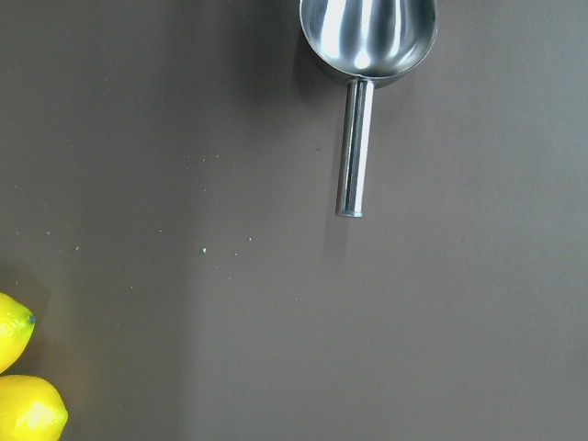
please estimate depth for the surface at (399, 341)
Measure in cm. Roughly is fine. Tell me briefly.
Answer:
35 centimetres, roughly.
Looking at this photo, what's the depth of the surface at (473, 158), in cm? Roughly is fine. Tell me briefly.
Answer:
It's about 35 centimetres away.
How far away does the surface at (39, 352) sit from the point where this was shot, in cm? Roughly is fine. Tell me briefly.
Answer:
Around 33 centimetres.
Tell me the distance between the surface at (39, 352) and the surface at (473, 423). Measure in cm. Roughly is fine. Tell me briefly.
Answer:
approx 36 centimetres
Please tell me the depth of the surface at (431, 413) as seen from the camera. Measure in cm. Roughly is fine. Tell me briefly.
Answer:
About 36 centimetres from the camera.
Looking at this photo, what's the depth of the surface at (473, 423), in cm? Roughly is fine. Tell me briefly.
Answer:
It's about 36 centimetres away.
